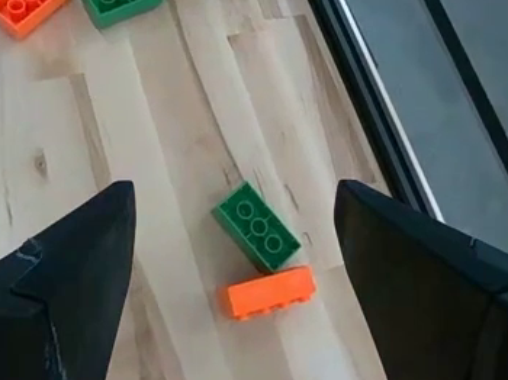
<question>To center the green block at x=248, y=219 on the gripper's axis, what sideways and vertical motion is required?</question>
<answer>2.4 cm to the right, then 13.9 cm down.</answer>
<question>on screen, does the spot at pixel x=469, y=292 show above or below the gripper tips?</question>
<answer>Below.</answer>
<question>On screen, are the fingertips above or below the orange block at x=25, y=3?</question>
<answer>Below.</answer>
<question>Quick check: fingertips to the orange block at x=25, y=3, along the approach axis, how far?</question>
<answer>28.6 cm.</answer>
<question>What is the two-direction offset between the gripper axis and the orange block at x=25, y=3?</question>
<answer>15.1 cm to the left, then 1.3 cm up.</answer>
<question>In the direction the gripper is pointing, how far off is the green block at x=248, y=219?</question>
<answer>21.5 cm.</answer>
